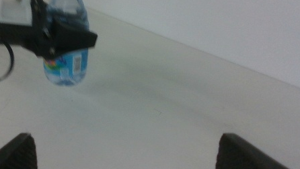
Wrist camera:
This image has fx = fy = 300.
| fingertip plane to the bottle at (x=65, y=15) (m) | 0.285 |
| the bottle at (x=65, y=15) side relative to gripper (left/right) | left |
